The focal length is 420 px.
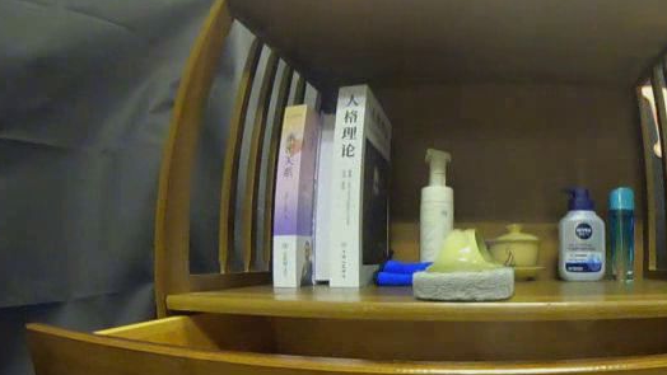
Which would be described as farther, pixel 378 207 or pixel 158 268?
pixel 378 207

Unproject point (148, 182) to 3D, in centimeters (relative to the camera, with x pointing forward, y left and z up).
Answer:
(92.8, 44.7, 4.3)

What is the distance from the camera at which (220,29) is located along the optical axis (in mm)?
433

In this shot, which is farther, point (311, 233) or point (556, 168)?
point (556, 168)

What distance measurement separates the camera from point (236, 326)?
0.384 m

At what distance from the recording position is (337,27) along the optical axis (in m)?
0.517

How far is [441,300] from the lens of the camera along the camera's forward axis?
270 mm

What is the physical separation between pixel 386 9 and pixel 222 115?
60.0 cm

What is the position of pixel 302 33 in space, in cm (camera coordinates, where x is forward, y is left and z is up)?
(53.2, 6.0, 23.9)

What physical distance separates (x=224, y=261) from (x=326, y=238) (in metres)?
0.123

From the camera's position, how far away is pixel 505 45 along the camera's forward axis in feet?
1.696

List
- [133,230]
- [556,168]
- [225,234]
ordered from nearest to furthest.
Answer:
1. [225,234]
2. [556,168]
3. [133,230]

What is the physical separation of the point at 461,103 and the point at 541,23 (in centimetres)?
22.8

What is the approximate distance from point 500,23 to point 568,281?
39.5cm

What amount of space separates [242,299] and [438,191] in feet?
1.009

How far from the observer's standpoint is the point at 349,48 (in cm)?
57.4

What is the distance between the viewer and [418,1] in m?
0.447

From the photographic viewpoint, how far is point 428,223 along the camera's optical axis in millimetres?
518

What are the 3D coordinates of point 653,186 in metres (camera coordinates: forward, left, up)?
(0.480, -0.453, 0.028)

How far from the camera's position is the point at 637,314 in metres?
0.207

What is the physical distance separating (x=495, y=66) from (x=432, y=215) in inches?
11.42

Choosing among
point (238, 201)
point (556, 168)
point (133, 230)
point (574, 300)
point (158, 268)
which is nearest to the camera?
point (574, 300)

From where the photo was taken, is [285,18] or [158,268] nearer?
[158,268]
